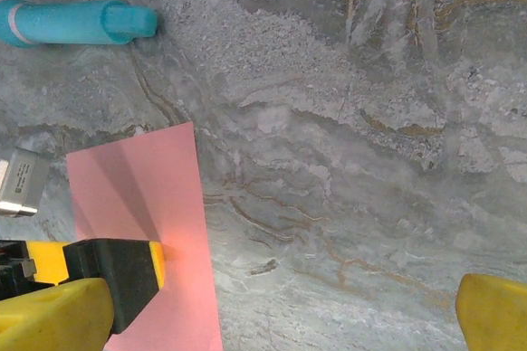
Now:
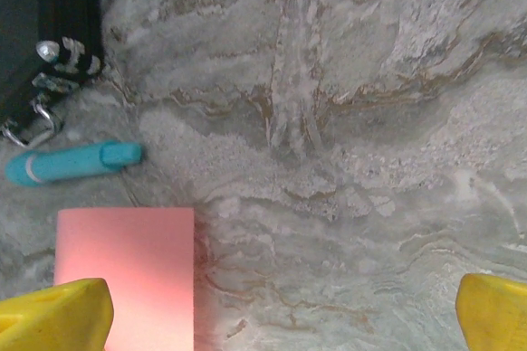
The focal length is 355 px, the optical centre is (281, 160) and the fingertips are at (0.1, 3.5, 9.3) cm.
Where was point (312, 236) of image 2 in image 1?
[391, 183]
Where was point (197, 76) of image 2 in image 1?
out of view
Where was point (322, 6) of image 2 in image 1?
out of view
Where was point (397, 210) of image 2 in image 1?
out of view
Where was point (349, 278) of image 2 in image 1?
[436, 250]
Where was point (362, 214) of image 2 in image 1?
[480, 171]
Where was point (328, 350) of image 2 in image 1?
[382, 324]
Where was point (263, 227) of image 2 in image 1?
[318, 156]
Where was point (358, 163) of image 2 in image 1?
[494, 93]
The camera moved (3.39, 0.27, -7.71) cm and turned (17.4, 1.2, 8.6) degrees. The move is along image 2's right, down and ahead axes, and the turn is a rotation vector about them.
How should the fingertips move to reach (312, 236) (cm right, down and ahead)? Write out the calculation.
Same point in image 1: (391, 183)
Lens distortion: small
Corrected for the turn = (391, 183) rotated by (-17.4, -1.2, -8.6) degrees = (400, 278)
Shift in x = 400 - 312 = 88 px
Pixels from centre = 400 - 281 = 119 px
Depth = (focal length * move right - pixels from centre * move ahead) / shift = (355 * 3.39 - 119 * (-7.71)) / 88 = (1203.45 - (-917.49)) / 88 = 2120.94 / 88 = 24.1 cm
Right of the camera = (x - centre x) * depth / focal length = (312 - 281) * 24.1 / 355 = 2.1 cm
Down from the camera = (y - centre y) * depth / focal length = (236 - 160) * 24.1 / 355 = 5.2 cm
Offset = (right, down, depth) - fingertips = (2.1, 5.2, 24.1) - (0.1, 3.5, 9.3) = (2.0, 1.7, 14.8) cm
Would closing now pinch that exact spot? no
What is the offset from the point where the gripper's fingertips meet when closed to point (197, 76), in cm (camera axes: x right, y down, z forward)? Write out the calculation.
Same point in image 1: out of view, so can't triangulate
Depth ≈ 32.0 cm
Right of the camera = (x - centre x) * depth / focal length = (197 - 281) * 32.0 / 355 = -7.6 cm
Down from the camera = (y - centre y) * depth / focal length = (76 - 160) * 32.0 / 355 = -7.6 cm
Offset = (right, down, depth) - fingertips = (-7.6, -7.6, 32.0) - (0.1, 3.5, 9.3) = (-7.7, -11.1, 22.7) cm
Would closing now pinch that exact spot? no
